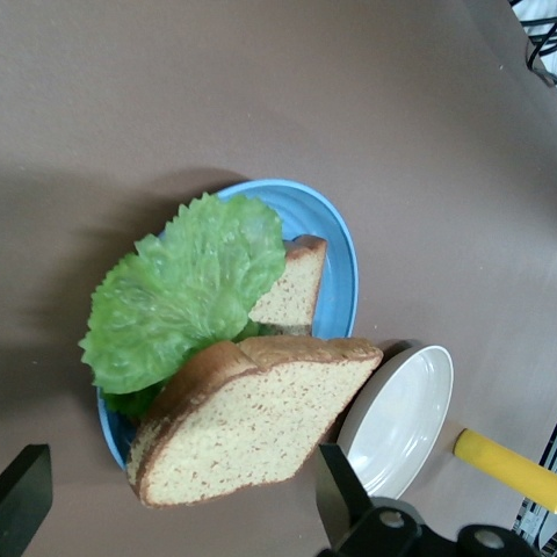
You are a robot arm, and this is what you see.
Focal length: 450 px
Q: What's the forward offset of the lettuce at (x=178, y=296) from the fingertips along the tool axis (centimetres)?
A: 3.6 cm ahead.
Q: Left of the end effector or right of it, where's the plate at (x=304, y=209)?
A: Looks like right.
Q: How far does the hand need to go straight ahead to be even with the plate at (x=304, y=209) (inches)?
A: Still 4.8 in.
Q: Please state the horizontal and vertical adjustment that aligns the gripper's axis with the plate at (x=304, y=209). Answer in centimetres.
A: To line the gripper up with the plate at (x=304, y=209) in its own frame, it should move 6.6 cm right and 9.8 cm up.
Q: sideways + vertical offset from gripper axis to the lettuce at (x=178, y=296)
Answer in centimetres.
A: The gripper should go 0.5 cm left and 5.4 cm up.
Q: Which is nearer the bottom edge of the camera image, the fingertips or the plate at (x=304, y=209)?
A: The fingertips are nearer the bottom of the camera image than the plate at (x=304, y=209).
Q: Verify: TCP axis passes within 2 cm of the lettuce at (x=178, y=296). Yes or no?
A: No
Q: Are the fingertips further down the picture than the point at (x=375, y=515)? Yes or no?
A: No.
